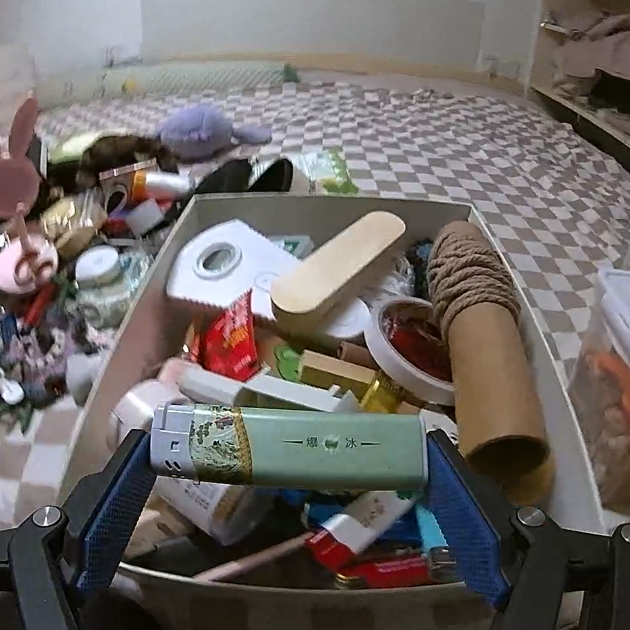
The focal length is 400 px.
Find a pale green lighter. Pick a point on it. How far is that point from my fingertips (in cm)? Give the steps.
Where the fingertips would meet: pixel (291, 439), depth ≈ 12.9 cm
Pale green lighter: pixel (289, 446), depth ≈ 10.1 cm
Ahead = object depth − fingertip depth = 10.1 − 12.9 = -2.8 cm
Right of the fingertips ≈ -0.1 cm
Down from the fingertips ≈ -0.6 cm
Straight-line distance = √(ahead² + right² + down²) = √((-2.8)² + (-0.1)² + (-0.6)²) = 2.9 cm
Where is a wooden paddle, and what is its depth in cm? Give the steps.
Position in the image: (339, 261)
Edges: (322, 245), (359, 296)
Span in pixels = √((359 − 322)² + (296 − 245)²) = 63 px
True span ≈ 4.3 cm
Depth = focal length × true span ÷ span in pixels = 400 × 4.3 ÷ 63 = 27.3 cm
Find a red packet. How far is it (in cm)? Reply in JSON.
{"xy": [228, 338], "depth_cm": 24.1}
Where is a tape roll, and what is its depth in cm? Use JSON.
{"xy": [405, 348], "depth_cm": 21.9}
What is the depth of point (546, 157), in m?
0.70
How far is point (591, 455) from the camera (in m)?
0.23
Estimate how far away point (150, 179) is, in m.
0.48
